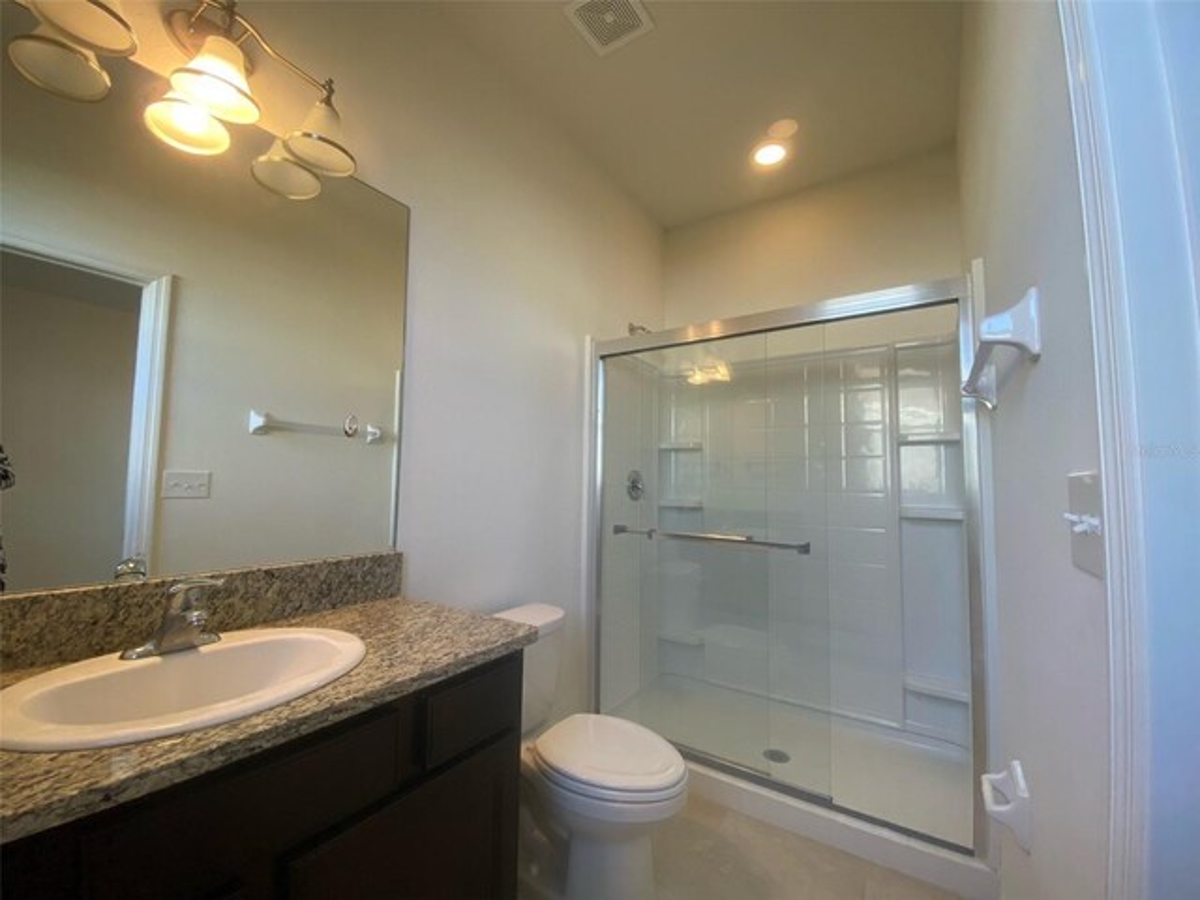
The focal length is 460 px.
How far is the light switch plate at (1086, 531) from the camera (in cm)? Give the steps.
Edges: (1081, 471), (1089, 575)
Real size ≈ 11.8 cm
Size in pixels = sqrt((1089 - 1081)^2 + (575 - 471)^2) = 104 px
Depth = focal length * real size / size in pixels = 460 * 11.8 / 104 = 52.2 cm
